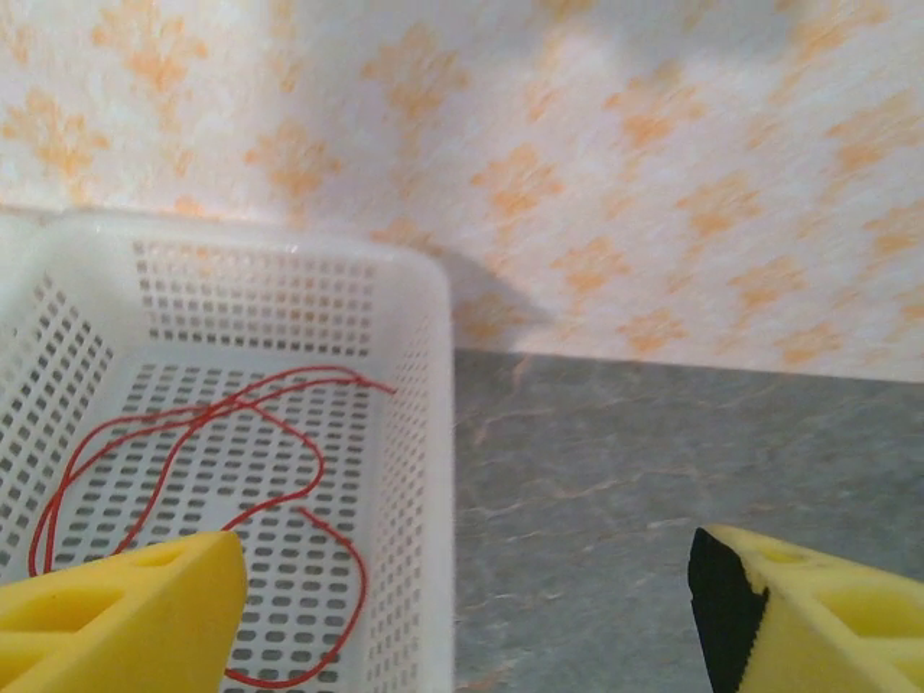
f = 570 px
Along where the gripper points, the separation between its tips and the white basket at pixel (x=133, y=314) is 30.4 cm.
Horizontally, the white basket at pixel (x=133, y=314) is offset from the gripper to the left.
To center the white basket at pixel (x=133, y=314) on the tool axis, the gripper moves 23.8 cm to the left and 8.3 cm down.
